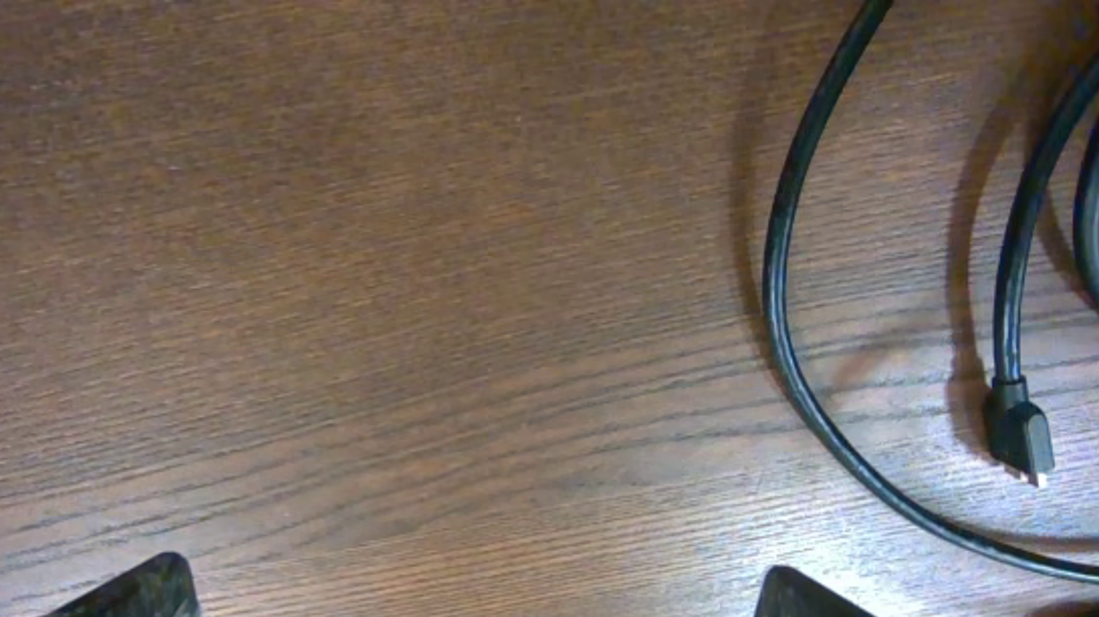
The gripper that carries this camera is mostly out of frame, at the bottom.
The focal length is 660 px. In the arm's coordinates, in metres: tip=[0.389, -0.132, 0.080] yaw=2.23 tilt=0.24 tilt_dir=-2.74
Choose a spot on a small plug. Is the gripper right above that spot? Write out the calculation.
Small plug: pixel (1015, 416)
Spot straight below the gripper: (465, 415)
Gap right in the image ≈ 0.157 m
Gap up in the image ≈ 0.001 m
Image right, in the arm's axes = (cos(yaw), sin(yaw)) = (cos(2.23), sin(2.23)) = (-0.612, 0.790)
Image up, in the arm's axes = (-sin(yaw), cos(yaw)) = (-0.790, -0.612)
Move = gap right · image right + gap up · image up = 0.157 · (-0.612, 0.790) + 0.001 · (-0.790, -0.612) = (-0.097, 0.123) m
Goal = tip + move = (0.389, -0.132) + (-0.097, 0.123) = (0.292, -0.009) m
Distance to move = √((-0.097)² + 0.123²) = 0.157 m
Lined up (within 0.02 m)? 0.157 ≥ 0.02, so no
